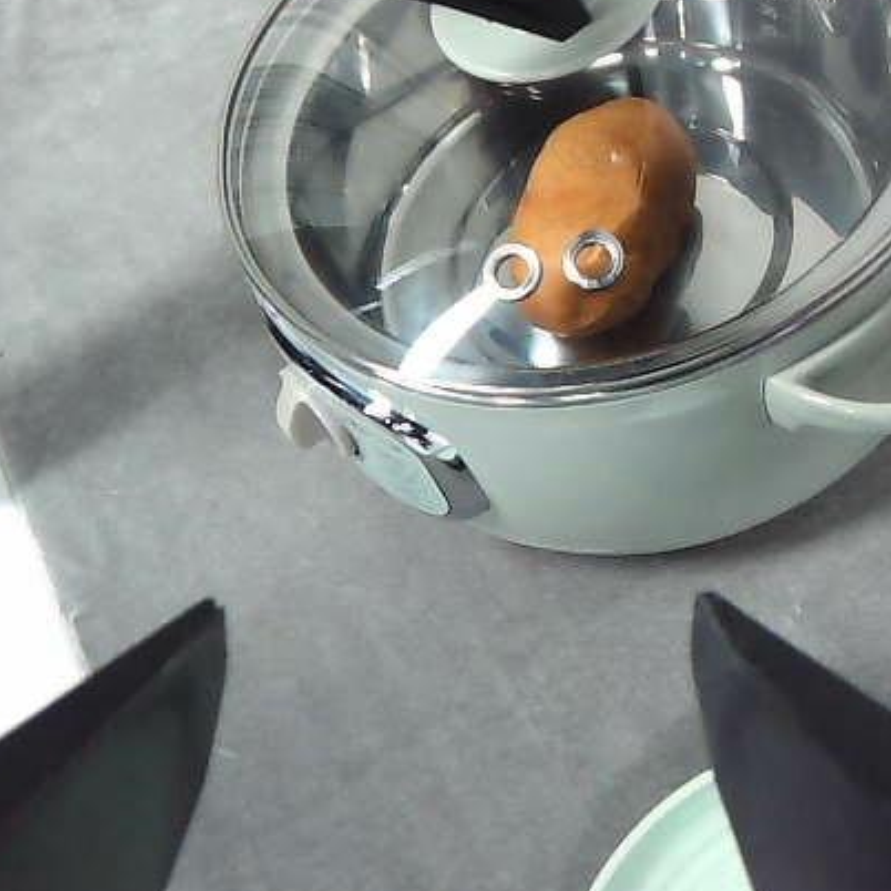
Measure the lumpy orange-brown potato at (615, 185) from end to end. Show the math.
Real size ≈ 8.9 cm
Edge pixels: (558, 334), (648, 100)
Size in the image = sqrt((648 - 558)^2 + (334 - 100)^2) = 251 px
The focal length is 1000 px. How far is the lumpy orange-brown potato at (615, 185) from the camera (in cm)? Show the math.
Depth = focal length * real size / size in the image = 1000 * 8.9 / 251 = 35.5 cm
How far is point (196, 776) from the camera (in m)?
0.113
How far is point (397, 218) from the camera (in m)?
0.429
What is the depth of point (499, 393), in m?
0.275
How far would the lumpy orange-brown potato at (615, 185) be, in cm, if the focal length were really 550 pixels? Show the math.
Depth = focal length * real size / size in the image = 550 * 8.9 / 251 = 19.5 cm
